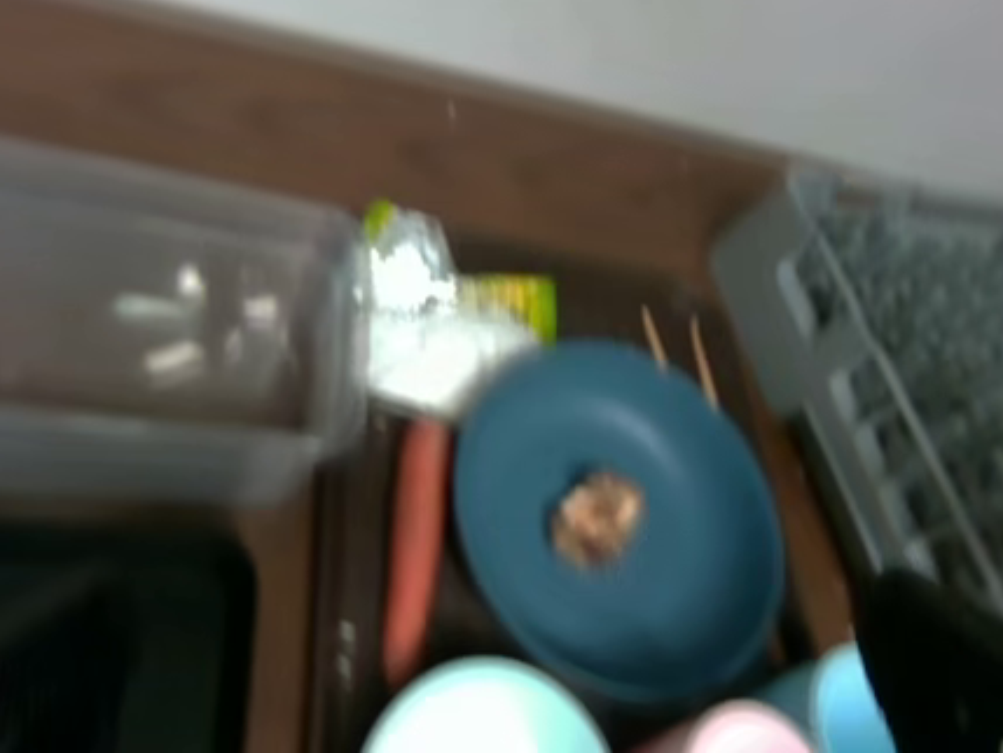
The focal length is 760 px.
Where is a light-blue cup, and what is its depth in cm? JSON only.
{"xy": [482, 707], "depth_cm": 34.6}
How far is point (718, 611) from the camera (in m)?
0.434
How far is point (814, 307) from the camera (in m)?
0.551
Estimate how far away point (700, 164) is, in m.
0.708
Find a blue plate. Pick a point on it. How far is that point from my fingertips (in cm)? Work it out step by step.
Where the fingertips would meet: pixel (498, 602), depth ≈ 9.5 cm
Blue plate: pixel (648, 627), depth ≈ 43.2 cm
Forward = object depth - fingertip depth = 43.2 - 9.5 = 33.7 cm
Right of the fingertips ≈ 8.2 cm
Down from the fingertips ≈ 13.4 cm
Straight-line distance = sqrt(forward^2 + right^2 + down^2) = sqrt(33.7^2 + 8.2^2 + 13.4^2) = 37.2 cm
